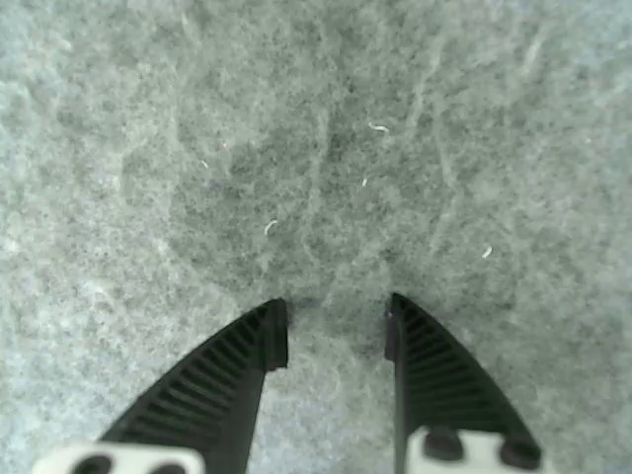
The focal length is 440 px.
(1) Is the point at (30,25) at less than 180mm from the camera? Answer in JSON.
Solution: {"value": true}
(2) How far is the point at (135,131) to the point at (166,20) (mm)? Answer in JSON.
Solution: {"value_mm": 26}
(3) What's the depth to the point at (486,41) (mm)? Answer in JSON.
Solution: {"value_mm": 100}
(4) Find the depth of the point at (166,20). Report lengths in mm. Answer in JSON.
Solution: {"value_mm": 100}
(5) Compute the depth of the point at (135,131) in camera coordinates. Report lengths in mm. Answer in JSON.
Solution: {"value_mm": 107}
(6) what depth is the point at (465,214) at
Report lengths in mm. Answer in JSON.
Solution: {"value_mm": 111}
